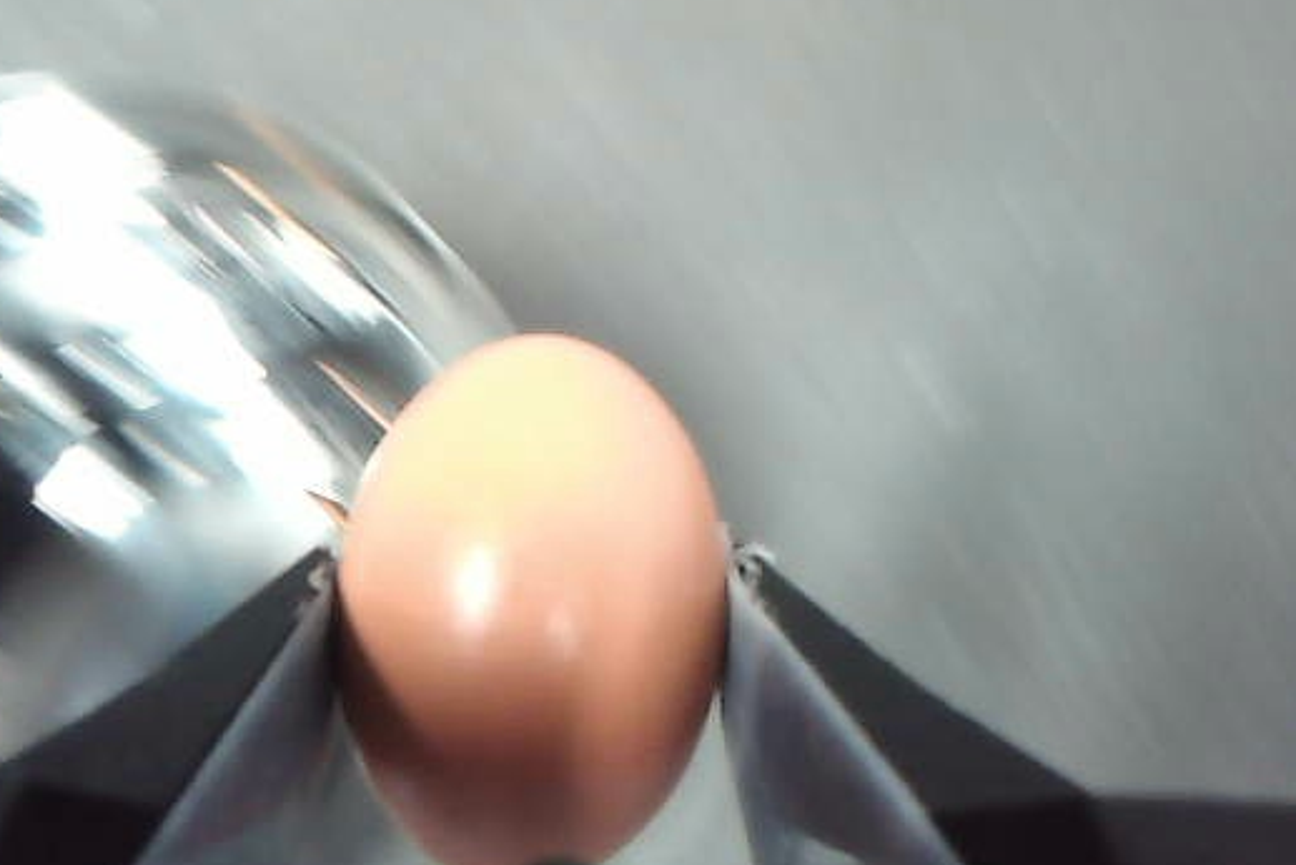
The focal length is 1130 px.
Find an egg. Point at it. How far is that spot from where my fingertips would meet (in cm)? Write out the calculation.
Where the fingertips would meet: pixel (542, 575), depth ≈ 13.4 cm
Egg: pixel (532, 550), depth ≈ 10.3 cm
Forward = object depth − fingertip depth = 10.3 − 13.4 = -3.1 cm
Right of the fingertips ≈ -0.1 cm
Down from the fingertips ≈ -0.8 cm
Straight-line distance = √(forward² + right² + down²) = √((-3.1)² + (-0.1)² + (-0.8)²) = 3.2 cm
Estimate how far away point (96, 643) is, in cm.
33.8
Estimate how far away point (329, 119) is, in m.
0.480
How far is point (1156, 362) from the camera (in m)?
0.378
